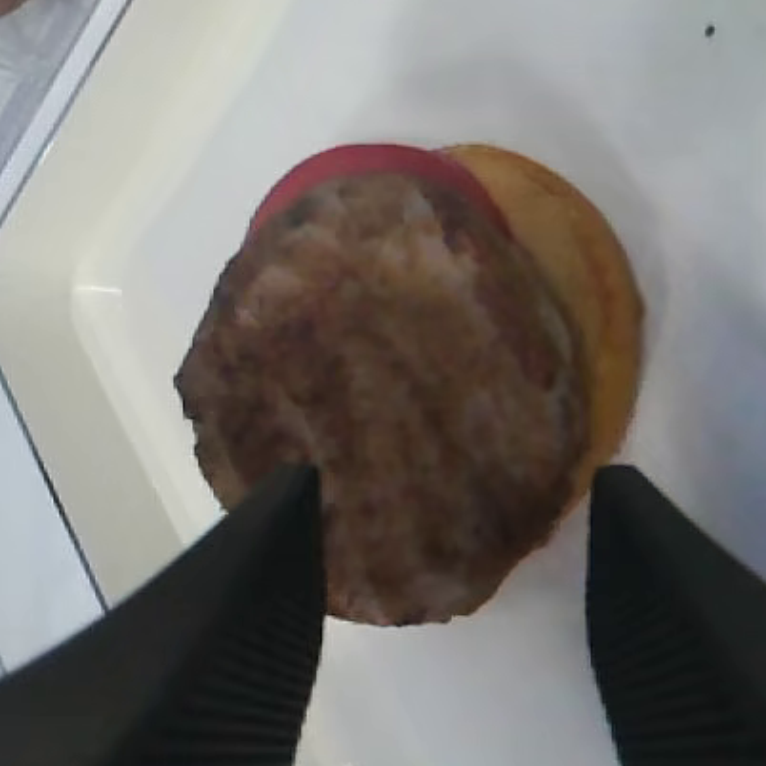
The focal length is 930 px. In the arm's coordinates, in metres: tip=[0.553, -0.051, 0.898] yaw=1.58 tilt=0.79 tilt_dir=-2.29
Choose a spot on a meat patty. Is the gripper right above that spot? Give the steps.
Meat patty: pixel (383, 342)
Spot straight below the gripper: (685, 486)
Offset right in the picture ≈ -0.040 m
Offset up in the picture ≈ 0.026 m
Picture right, in the arm's axes = (cos(yaw), sin(yaw)) = (cos(1.58), sin(1.58)) = (-0.009, 1.000)
Picture up, in the arm's axes = (-sin(yaw), cos(yaw)) = (-1.000, -0.009)
Move = offset right × picture right + offset up × picture up = -0.040 × (-0.009, 1.000) + 0.026 × (-1.000, -0.009) = (-0.026, -0.040) m
New position = tip + move = (0.553, -0.051) + (-0.026, -0.040) = (0.527, -0.091) m
Distance to move = √((-0.026)² + (-0.040)²) = 0.048 m
Lined up (within 0.02 m)? 0.048 ≥ 0.02, so no
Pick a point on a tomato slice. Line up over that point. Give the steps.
Tomato slice: pixel (433, 168)
Spot straight below the gripper: (685, 486)
Offset right in the picture ≈ -0.040 m
Offset up in the picture ≈ 0.063 m
Picture right, in the arm's axes = (cos(yaw), sin(yaw)) = (cos(1.58), sin(1.58)) = (-0.009, 1.000)
Picture up, in the arm's axes = (-sin(yaw), cos(yaw)) = (-1.000, -0.009)
Move = offset right × picture right + offset up × picture up = -0.040 × (-0.009, 1.000) + 0.063 × (-1.000, -0.009) = (-0.063, -0.041) m
New position = tip + move = (0.553, -0.051) + (-0.063, -0.041) = (0.490, -0.092) m
Distance to move = √((-0.063)² + (-0.041)²) = 0.075 m
Already lined up (within 0.02 m)? 0.075 ≥ 0.02, so no
